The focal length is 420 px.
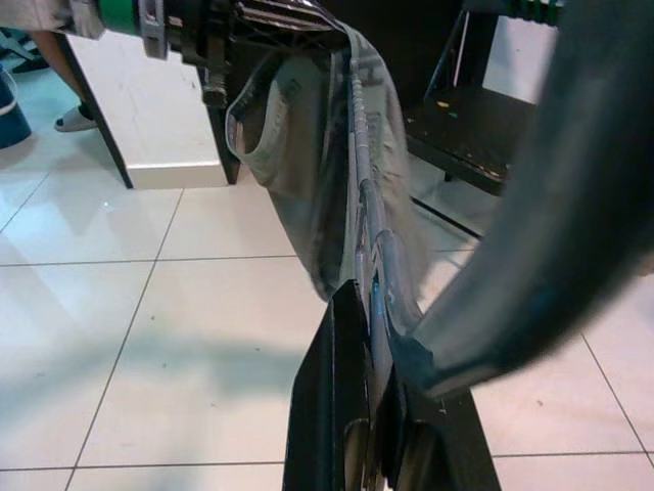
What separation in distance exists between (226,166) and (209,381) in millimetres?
646

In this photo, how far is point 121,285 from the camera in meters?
1.05

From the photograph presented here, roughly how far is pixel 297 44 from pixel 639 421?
909 mm

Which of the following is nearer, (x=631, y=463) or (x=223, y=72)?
(x=223, y=72)

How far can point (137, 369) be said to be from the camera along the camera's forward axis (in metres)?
0.90

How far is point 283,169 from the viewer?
278 mm

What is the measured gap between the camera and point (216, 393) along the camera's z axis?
85.6cm

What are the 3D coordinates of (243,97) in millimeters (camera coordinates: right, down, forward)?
(-49, -83, 240)

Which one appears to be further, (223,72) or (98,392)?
(98,392)

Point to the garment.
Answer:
(307, 174)

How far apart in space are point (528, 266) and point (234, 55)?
0.22 meters

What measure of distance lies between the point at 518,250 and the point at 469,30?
1132 millimetres

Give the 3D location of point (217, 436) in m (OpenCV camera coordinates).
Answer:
(-0.215, 0.378, 0.801)

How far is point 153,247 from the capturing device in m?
1.13

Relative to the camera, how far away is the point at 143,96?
1.10 meters

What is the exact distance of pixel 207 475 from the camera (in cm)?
75.8

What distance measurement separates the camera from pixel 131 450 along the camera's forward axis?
0.80 meters
